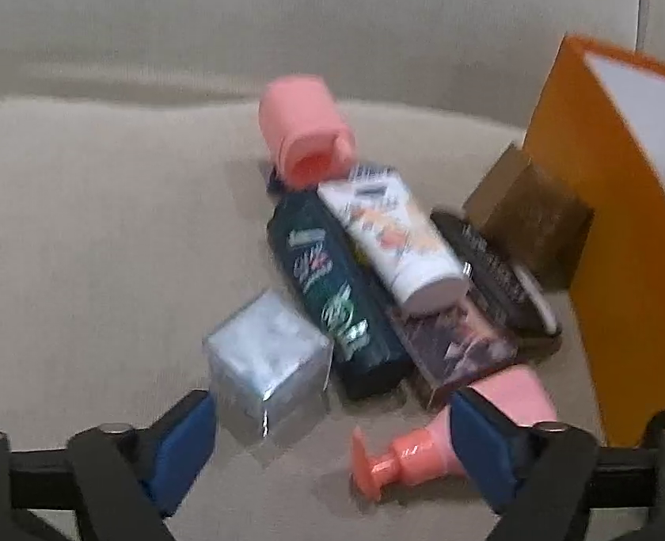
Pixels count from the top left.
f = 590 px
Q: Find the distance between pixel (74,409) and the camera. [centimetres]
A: ~30.7cm
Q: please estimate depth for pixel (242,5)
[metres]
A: ~0.525m
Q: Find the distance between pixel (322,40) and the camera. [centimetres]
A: ~55.0cm
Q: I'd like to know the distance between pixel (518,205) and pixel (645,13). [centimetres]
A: ~41.2cm
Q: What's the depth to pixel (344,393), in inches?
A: ~12.1in
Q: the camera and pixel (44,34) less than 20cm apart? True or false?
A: false
